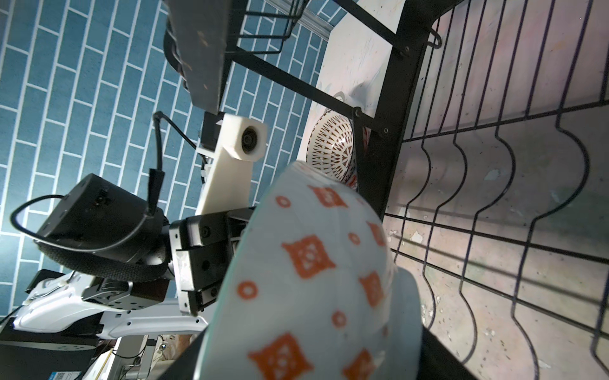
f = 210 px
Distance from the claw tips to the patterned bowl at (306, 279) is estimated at 2.0 inches.
